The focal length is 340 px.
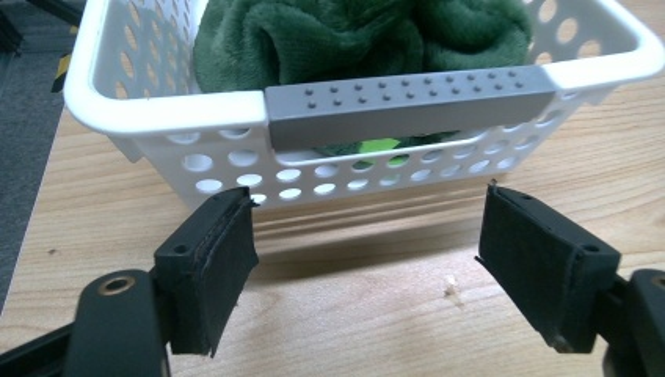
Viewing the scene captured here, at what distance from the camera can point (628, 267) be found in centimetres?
14.8

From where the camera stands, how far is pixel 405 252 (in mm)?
146

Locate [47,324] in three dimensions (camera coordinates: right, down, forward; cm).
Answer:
(-10.4, 4.9, 12.3)

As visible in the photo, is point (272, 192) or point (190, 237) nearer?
point (190, 237)

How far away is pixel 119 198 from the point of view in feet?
0.497

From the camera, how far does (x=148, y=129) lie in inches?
3.09

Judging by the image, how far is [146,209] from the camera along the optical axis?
0.150 metres

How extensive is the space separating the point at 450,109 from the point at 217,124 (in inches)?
2.36

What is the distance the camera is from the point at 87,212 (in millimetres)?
147

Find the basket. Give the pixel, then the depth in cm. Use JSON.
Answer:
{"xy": [159, 128], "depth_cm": 7.9}

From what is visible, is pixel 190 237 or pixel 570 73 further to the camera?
pixel 570 73

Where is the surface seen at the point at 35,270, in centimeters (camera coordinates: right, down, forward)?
(-11.7, 3.2, 13.3)

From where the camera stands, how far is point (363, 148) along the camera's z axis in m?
0.152

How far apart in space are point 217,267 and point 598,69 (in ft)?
0.386

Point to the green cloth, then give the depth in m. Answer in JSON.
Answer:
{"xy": [345, 35], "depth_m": 0.126}

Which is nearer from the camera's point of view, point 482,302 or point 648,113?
point 482,302

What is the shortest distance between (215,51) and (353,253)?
0.102 m

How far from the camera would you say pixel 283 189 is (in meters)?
0.132

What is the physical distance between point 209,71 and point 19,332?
12.6 centimetres
